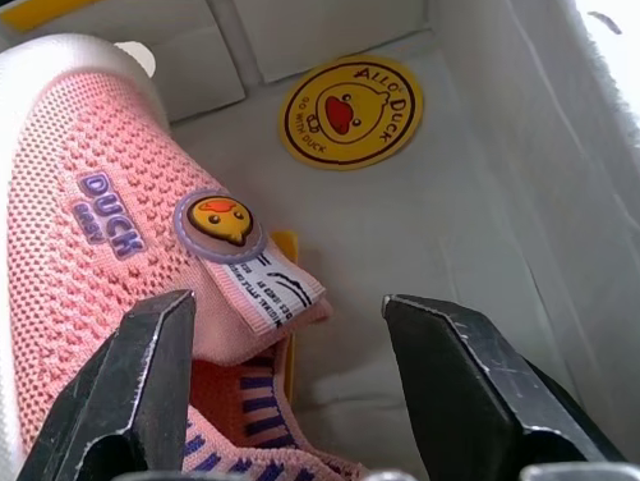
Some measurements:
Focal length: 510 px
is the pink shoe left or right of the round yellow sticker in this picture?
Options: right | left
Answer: left
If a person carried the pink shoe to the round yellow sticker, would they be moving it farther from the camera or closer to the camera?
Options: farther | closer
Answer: farther
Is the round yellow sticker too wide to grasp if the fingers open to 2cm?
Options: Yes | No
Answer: Yes
